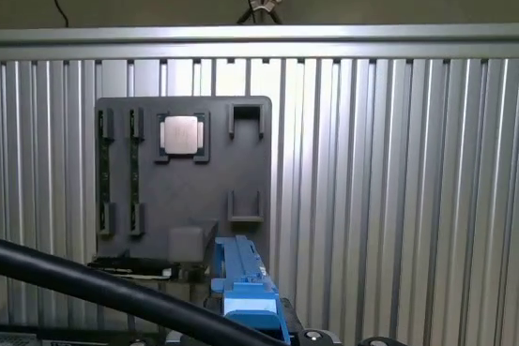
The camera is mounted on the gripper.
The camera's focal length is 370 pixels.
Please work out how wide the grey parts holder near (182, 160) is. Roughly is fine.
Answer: Around 20 centimeters
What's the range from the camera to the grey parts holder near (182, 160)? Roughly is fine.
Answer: Around 43 centimeters
